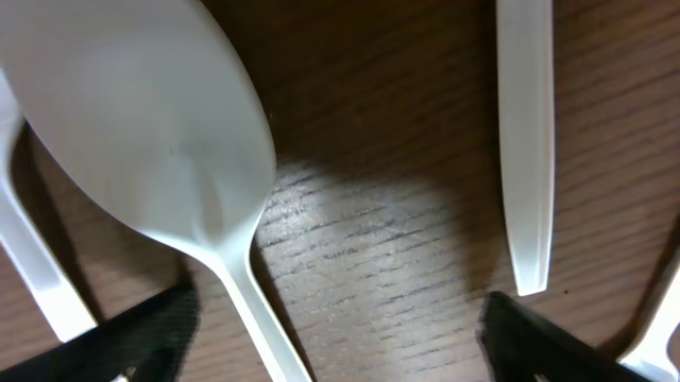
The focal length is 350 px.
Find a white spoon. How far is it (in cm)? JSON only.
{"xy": [159, 138], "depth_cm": 6.5}
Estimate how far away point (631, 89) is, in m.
0.072
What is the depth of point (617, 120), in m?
0.075
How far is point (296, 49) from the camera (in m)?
0.065
